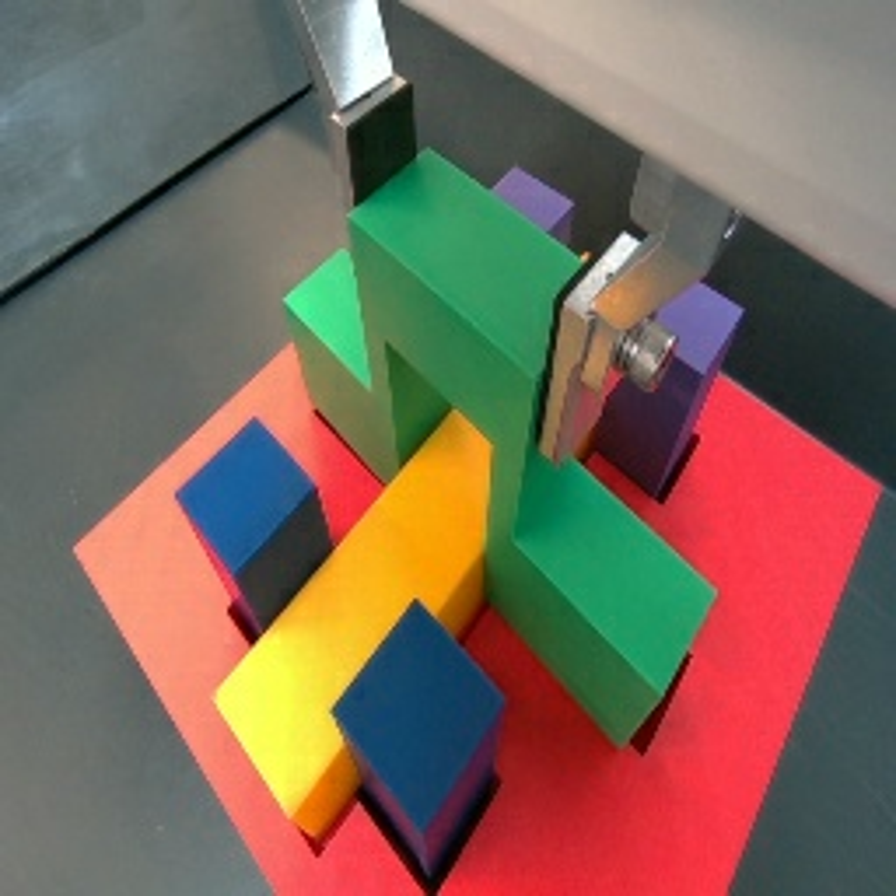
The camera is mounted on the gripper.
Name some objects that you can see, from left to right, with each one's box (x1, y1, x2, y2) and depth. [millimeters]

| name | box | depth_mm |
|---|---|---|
| red square board | [77, 346, 878, 896] | 211 |
| blue block | [178, 420, 332, 634] | 155 |
| yellow block | [217, 413, 490, 840] | 180 |
| blue block | [332, 602, 504, 878] | 127 |
| purple block | [494, 168, 574, 245] | 212 |
| purple block | [595, 284, 742, 497] | 205 |

